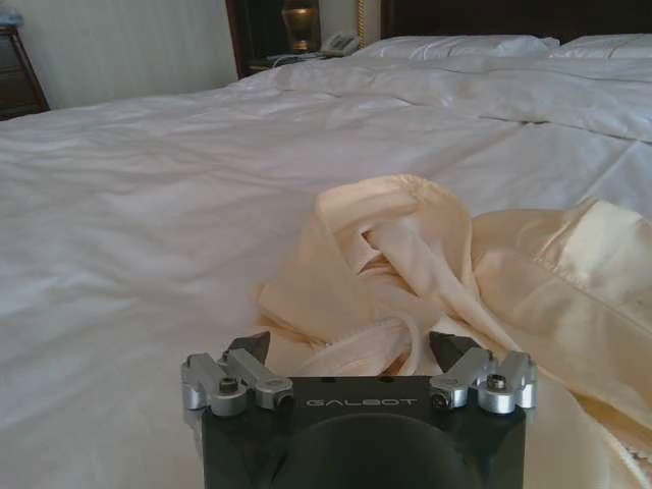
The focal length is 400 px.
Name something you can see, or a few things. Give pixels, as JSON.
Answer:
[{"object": "clothes", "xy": [428, 264]}]

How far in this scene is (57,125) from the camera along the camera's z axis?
3.557 feet

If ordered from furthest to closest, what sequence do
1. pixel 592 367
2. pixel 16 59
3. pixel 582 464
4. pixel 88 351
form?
pixel 16 59 > pixel 88 351 > pixel 592 367 > pixel 582 464

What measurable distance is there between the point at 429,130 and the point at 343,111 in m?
0.249

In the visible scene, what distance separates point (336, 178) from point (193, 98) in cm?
97.7

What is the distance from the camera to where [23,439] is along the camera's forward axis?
0.806 feet

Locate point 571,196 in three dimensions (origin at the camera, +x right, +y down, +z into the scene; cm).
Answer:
(31.5, -6.9, 51.5)

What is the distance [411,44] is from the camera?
180.4cm

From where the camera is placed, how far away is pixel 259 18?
3.424 meters

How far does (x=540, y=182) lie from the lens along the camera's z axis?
552 millimetres

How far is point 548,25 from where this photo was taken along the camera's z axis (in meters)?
1.639

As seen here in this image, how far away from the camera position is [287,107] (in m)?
1.105

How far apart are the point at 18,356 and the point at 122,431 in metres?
0.138

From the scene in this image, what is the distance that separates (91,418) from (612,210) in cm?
37.1

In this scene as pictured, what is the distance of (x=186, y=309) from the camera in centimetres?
35.9

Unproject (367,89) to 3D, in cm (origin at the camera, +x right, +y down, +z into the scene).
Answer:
(11.0, -44.8, 111.7)

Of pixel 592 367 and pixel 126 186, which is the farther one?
pixel 126 186

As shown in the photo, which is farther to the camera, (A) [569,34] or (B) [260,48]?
(B) [260,48]
